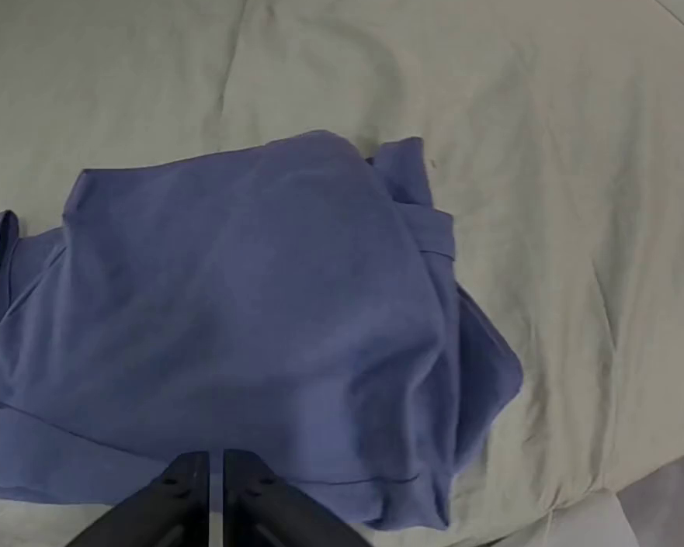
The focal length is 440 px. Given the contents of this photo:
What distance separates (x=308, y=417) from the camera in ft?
0.507

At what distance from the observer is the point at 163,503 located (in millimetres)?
75

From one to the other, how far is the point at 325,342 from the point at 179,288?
0.236ft

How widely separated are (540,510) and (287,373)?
0.132m

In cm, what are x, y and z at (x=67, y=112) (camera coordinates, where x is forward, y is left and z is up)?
(28.9, 21.2, 13.4)

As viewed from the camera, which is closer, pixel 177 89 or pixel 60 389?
pixel 60 389

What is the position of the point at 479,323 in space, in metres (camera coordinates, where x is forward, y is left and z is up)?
(0.165, -0.053, -0.018)

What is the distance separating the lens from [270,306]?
0.171m

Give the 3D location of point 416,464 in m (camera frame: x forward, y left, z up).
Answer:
(0.139, -0.027, -0.062)

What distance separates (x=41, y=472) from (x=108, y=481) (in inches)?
1.41

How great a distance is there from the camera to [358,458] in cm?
14.9

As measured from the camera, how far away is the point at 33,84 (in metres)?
0.317

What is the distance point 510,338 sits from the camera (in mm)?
202

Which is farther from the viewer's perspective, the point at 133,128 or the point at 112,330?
the point at 133,128

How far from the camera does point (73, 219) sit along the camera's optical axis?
0.201 meters

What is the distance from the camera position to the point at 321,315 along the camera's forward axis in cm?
16.4

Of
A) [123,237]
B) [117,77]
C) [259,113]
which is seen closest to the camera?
[123,237]

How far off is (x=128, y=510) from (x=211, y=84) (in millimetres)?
294

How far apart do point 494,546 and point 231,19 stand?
16.34 inches

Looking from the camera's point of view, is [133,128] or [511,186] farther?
[133,128]

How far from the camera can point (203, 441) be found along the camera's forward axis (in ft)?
0.502

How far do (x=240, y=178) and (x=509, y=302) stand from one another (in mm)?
144

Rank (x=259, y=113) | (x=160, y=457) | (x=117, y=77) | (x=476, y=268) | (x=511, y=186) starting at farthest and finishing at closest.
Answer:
(x=117, y=77) > (x=259, y=113) > (x=511, y=186) > (x=476, y=268) > (x=160, y=457)
